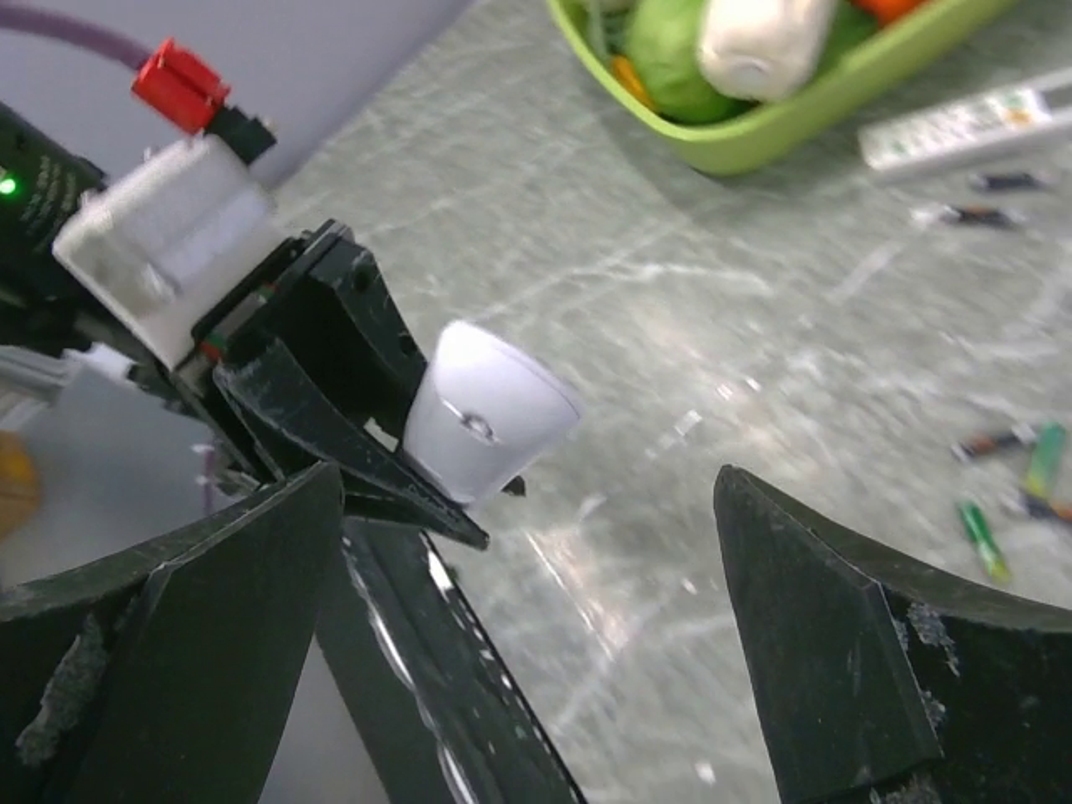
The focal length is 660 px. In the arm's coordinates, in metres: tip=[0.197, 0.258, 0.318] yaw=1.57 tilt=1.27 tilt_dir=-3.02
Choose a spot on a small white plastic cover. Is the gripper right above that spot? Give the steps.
Small white plastic cover: pixel (180, 230)
Spot straight below the gripper: (730, 593)
Offset right in the picture ≈ -0.089 m
Offset up in the picture ≈ 0.070 m
Picture right, in the arm's axes = (cos(yaw), sin(yaw)) = (cos(1.57), sin(1.57)) = (0.001, 1.000)
Picture up, in the arm's axes = (-sin(yaw), cos(yaw)) = (-1.000, 0.001)
Move = offset right · picture right + offset up · picture up = -0.089 · (0.001, 1.000) + 0.070 · (-1.000, 0.001) = (-0.070, -0.089) m
Goal = tip + move = (0.197, 0.258) + (-0.070, -0.089) = (0.127, 0.169) m
Distance to move = √((-0.070)² + (-0.089)²) = 0.113 m
Lined up (within 0.02 m)? 0.113 ≥ 0.02, so no
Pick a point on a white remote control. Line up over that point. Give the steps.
White remote control: pixel (992, 124)
Spot straight below the gripper: (730, 593)
Offset right in the picture ≈ 0.199 m
Offset up in the picture ≈ 0.285 m
Picture right, in the arm's axes = (cos(yaw), sin(yaw)) = (cos(1.57), sin(1.57)) = (0.001, 1.000)
Picture up, in the arm's axes = (-sin(yaw), cos(yaw)) = (-1.000, 0.001)
Move = offset right · picture right + offset up · picture up = 0.199 · (0.001, 1.000) + 0.285 · (-1.000, 0.001) = (-0.285, 0.199) m
Goal = tip + move = (0.197, 0.258) + (-0.285, 0.199) = (-0.088, 0.457) m
Distance to move = √((-0.285)² + 0.199²) = 0.348 m
Lined up to begin with (within 0.02 m)? 0.348 ≥ 0.02, so no
